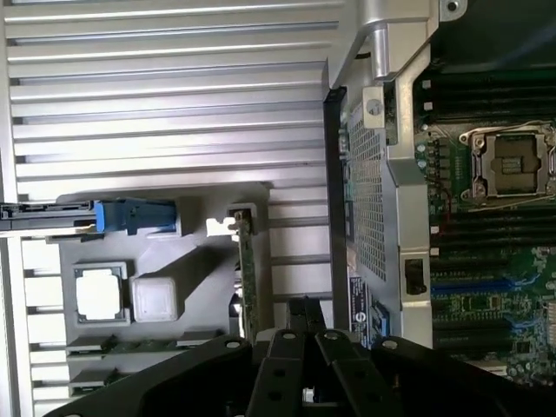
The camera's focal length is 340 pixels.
How far does the camera sit from the holder @ (200,261), in millimeters?
312 mm
What is the direct line distance between the ram @ (130,343) and the similar green stick @ (155,346), in millimeters?
26 mm
What is the Euclidean distance between the spot at (200,115) and the spot at (47,126), in millimeters?
161 mm
What's the distance between the spot at (430,65) and the holder @ (200,261), in millimeters?
274 mm
